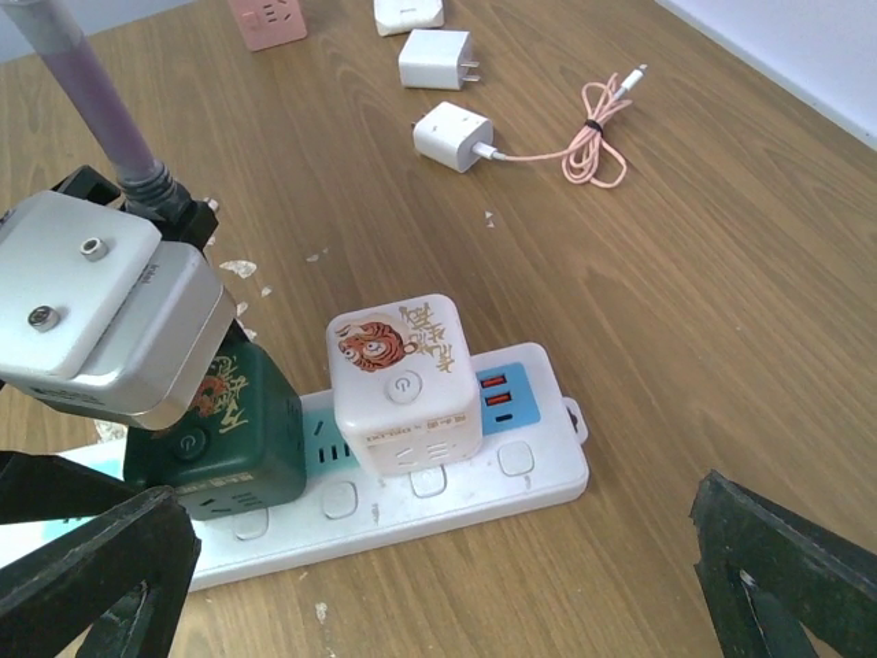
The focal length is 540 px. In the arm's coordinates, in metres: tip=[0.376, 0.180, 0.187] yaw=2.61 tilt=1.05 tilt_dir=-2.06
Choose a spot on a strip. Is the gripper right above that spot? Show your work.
Strip: pixel (452, 501)
Spot straight below the gripper: (475, 618)
Error right in the picture ≈ -0.007 m
Error up in the picture ≈ 0.046 m
Picture right, in the arm's axes = (cos(yaw), sin(yaw)) = (cos(2.61), sin(2.61)) = (-0.862, 0.507)
Picture up, in the arm's axes = (-sin(yaw), cos(yaw)) = (-0.507, -0.862)
Move = error right * picture right + error up * picture up = -0.007 * (-0.862, 0.507) + 0.046 * (-0.507, -0.862) = (-0.017, -0.043) m
Target = tip + move = (0.376, 0.180) + (-0.017, -0.043) = (0.359, 0.137) m
Distance to move = sqrt((-0.017)^2 + (-0.043)^2) = 0.046 m
Lined up (within 0.02 m)? 0.046 >= 0.02, so no
